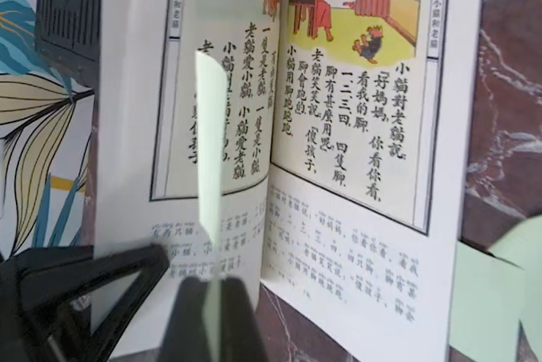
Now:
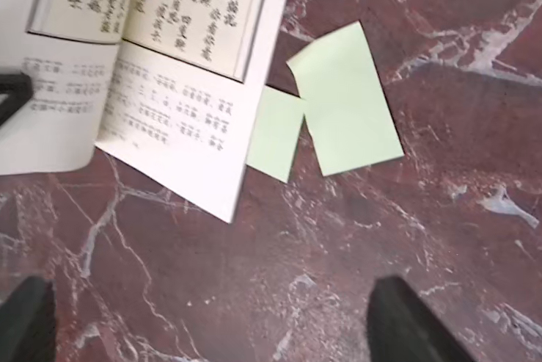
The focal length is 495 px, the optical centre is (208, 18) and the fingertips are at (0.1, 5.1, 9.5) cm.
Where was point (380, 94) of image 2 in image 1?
out of view
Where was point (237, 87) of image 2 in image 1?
[420, 239]
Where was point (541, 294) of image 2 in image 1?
out of view
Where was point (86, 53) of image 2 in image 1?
[222, 206]
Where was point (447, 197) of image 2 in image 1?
out of view
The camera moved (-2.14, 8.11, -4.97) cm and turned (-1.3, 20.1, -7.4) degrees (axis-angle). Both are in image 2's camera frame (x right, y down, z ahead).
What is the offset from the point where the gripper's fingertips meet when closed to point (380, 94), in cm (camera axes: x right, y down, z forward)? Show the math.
In image 1: out of view, so can't triangulate
Depth by eye ≈ 29.1 cm
Right of the camera ≈ 10.1 cm
Down from the camera ≈ 4.2 cm
Offset = (right, down, depth) - fingertips = (10.1, 4.2, 29.1) - (0.1, 5.1, 9.5) = (10.0, -0.9, 19.6) cm
Would the fingertips close on that exact spot? no
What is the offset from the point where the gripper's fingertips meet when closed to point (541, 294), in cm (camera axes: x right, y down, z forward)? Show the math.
In image 1: out of view, so can't triangulate
Depth by eye ≈ 23.9 cm
Right of the camera ≈ 16.1 cm
Down from the camera ≈ 12.5 cm
Offset = (right, down, depth) - fingertips = (16.1, 12.5, 23.9) - (0.1, 5.1, 9.5) = (16.0, 7.4, 14.4) cm
Would the fingertips close on that exact spot? no
